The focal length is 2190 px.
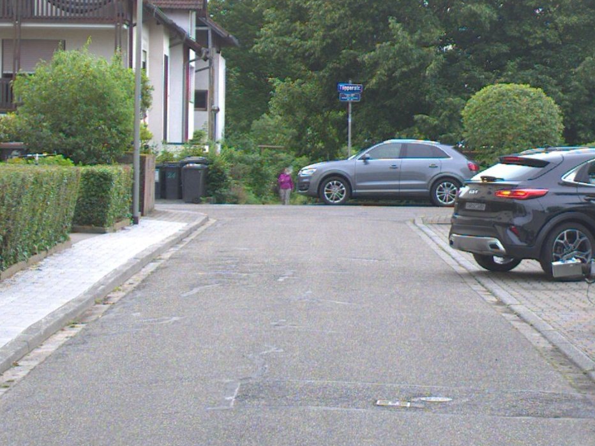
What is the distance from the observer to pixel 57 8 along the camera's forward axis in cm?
6853

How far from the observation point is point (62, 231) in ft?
80.1

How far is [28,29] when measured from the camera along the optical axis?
225 feet

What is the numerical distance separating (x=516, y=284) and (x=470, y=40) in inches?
1412

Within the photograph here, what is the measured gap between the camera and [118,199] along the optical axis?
32.0 meters

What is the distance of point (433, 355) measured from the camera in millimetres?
15462

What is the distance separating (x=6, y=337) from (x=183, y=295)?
17.5ft

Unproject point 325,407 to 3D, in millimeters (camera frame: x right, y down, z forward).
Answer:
(159, 1029, 12337)

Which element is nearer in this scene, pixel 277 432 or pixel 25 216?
pixel 277 432

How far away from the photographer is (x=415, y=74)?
53.8 m

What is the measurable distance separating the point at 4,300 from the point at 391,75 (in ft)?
116

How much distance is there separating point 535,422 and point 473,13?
4295 centimetres

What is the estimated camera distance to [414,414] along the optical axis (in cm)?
1230

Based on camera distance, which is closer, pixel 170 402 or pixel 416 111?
pixel 170 402

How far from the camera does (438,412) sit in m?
12.3

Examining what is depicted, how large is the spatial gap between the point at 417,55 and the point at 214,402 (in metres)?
41.0

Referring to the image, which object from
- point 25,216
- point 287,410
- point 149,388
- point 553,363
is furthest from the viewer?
point 25,216

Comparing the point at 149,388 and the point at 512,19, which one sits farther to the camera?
the point at 512,19

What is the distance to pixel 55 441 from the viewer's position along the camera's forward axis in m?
11.1

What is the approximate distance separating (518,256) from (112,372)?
1094cm

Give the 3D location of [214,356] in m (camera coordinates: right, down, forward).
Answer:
(-0.57, 0.92, 15.16)

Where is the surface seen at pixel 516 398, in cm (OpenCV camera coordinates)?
(131, 104, 1308)

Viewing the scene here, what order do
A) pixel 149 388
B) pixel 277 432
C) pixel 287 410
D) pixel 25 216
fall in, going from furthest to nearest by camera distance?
pixel 25 216, pixel 149 388, pixel 287 410, pixel 277 432
